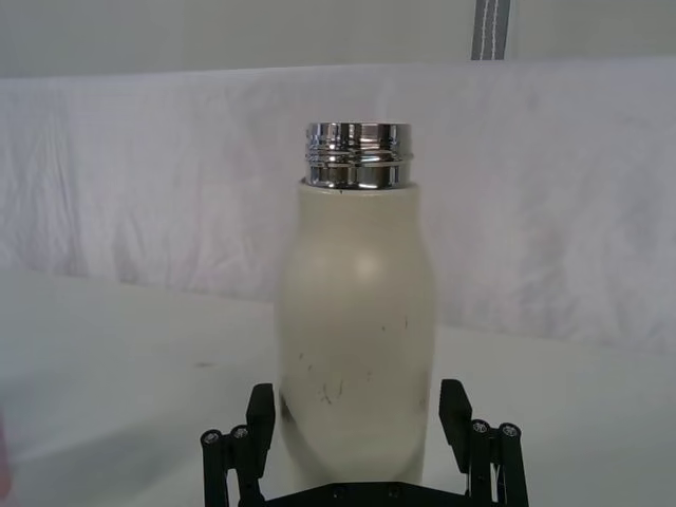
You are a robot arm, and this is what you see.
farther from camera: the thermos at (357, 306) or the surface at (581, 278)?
The farther one is the surface at (581, 278).

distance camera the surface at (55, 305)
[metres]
0.571 metres from the camera.

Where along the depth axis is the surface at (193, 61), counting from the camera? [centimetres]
It's roughly 79.1 centimetres from the lens.

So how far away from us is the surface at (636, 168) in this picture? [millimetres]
The camera is 456 millimetres from the surface at (636, 168).

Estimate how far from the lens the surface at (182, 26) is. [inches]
Its depth is about 30.6 inches.

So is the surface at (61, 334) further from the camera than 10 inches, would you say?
yes

